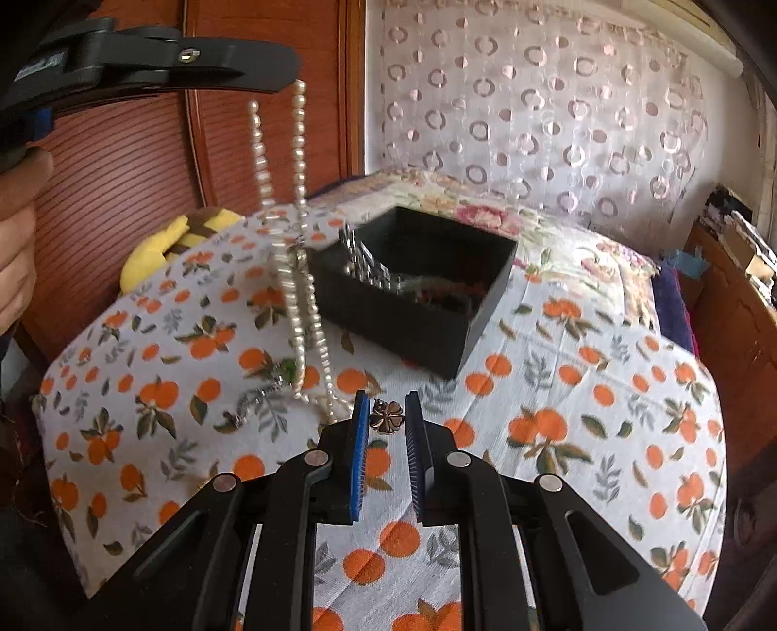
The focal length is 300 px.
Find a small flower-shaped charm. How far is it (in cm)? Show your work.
Position in the image: (385, 417)
Endpoints: (384, 433), (389, 401)
Apparent size = sqrt((389 - 384)^2 + (433 - 401)^2) = 32 px
Physical size: about 1.4 cm
Depth = focal length * physical size / apparent size = 300 * 1.4 / 32 = 13.1 cm
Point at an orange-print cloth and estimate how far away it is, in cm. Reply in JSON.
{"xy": [558, 388], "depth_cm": 19.4}
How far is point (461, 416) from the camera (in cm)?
18.2
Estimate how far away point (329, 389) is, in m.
0.20
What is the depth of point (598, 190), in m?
1.41
